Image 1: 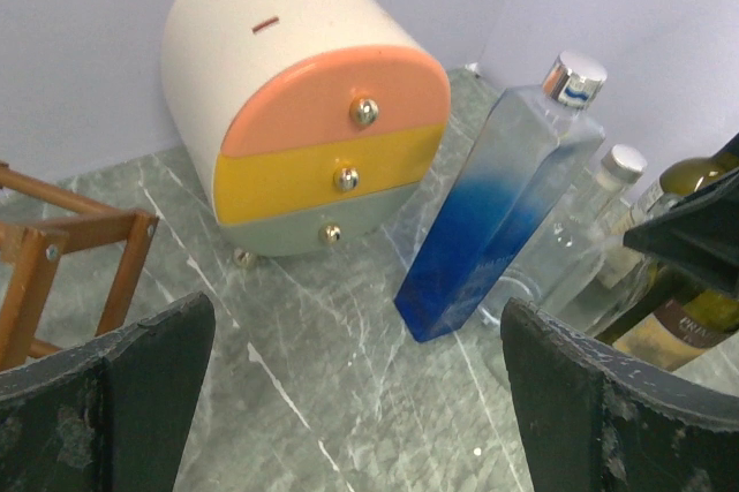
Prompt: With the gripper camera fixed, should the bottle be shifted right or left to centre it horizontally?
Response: Left

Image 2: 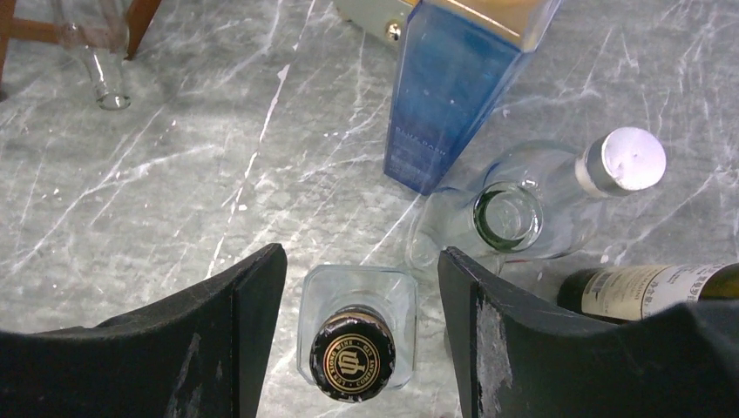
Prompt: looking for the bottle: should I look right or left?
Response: Right

